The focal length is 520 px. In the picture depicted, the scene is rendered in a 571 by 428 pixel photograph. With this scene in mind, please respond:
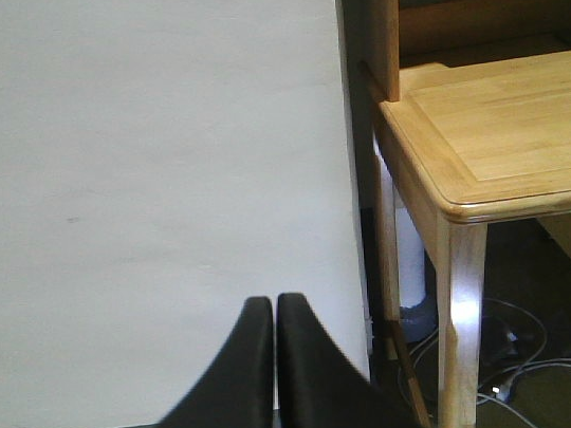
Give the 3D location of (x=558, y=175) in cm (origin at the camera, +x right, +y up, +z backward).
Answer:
(27.1, 3.8, -53.4)

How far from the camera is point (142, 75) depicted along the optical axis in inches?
28.39

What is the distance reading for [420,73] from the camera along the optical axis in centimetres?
85.4

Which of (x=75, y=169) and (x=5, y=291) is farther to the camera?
(x=5, y=291)

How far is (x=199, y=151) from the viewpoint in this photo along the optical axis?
0.785 m

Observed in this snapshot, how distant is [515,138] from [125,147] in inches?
20.73

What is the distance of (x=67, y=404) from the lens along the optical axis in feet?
3.408

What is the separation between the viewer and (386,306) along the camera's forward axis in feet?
4.093

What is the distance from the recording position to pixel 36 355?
0.973m

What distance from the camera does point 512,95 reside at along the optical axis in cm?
71.9

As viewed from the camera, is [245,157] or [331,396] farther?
[245,157]

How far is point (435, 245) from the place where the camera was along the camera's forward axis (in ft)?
2.016

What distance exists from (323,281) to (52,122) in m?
0.506

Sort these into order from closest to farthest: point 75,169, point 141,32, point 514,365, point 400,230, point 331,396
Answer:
point 331,396
point 141,32
point 75,169
point 400,230
point 514,365

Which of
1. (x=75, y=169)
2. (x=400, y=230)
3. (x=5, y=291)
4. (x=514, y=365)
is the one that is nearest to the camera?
(x=75, y=169)

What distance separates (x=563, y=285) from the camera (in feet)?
4.858

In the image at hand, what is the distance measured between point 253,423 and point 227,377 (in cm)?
1.4

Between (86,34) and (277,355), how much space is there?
0.696m

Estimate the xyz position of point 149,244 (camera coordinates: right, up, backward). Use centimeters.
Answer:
(-22.5, -5.1, -86.5)

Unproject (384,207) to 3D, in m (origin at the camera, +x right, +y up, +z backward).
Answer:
(0.200, 0.013, -1.071)

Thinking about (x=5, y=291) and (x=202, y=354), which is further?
(x=202, y=354)

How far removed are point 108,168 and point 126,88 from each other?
13.2 centimetres
